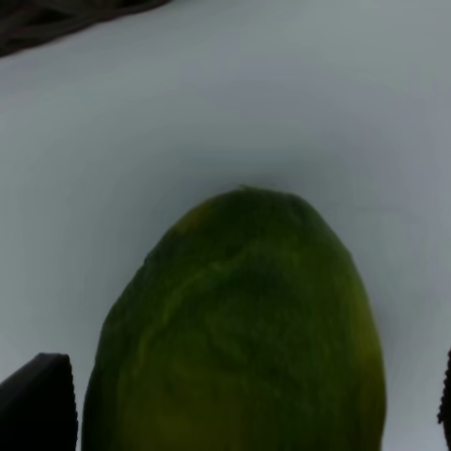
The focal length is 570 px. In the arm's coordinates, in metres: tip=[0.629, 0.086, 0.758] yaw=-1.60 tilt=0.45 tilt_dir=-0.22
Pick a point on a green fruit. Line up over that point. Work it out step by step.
Green fruit: pixel (240, 329)
Spot straight below the gripper: (260, 367)
Error right in the picture ≈ -0.006 m
Error up in the picture ≈ 0.012 m
Picture right, in the arm's axes = (cos(yaw), sin(yaw)) = (cos(-1.60), sin(-1.60)) = (-0.029, -1.000)
Picture up, in the arm's axes = (-sin(yaw), cos(yaw)) = (1.000, -0.029)
Move = error right · picture right + error up · picture up = -0.006 · (-0.029, -1.000) + 0.012 · (1.000, -0.029) = (0.012, 0.006) m
New position = tip + move = (0.629, 0.086) + (0.012, 0.006) = (0.641, 0.092) m
Distance to move = √(0.012² + 0.006²) = 0.013 m
Lined up already (within 0.02 m)? 0.013 < 0.02, so yes
